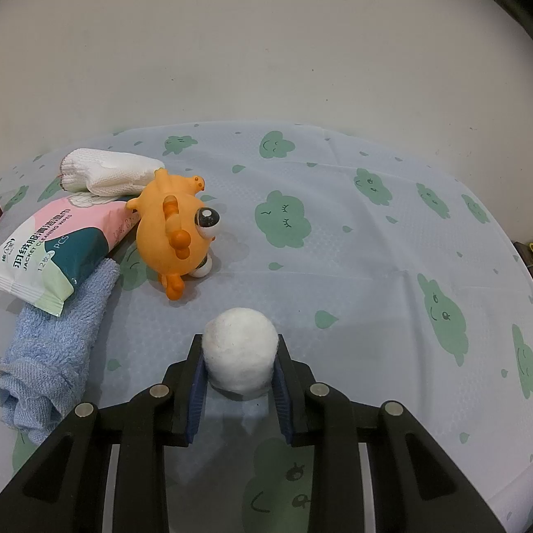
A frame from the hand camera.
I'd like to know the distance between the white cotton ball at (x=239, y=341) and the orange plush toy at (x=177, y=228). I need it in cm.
Roughly 5.8 cm
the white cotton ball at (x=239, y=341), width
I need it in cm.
Roughly 2.9 cm
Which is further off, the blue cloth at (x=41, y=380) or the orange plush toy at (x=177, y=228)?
The orange plush toy
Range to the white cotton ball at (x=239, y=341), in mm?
Roughly 93 mm
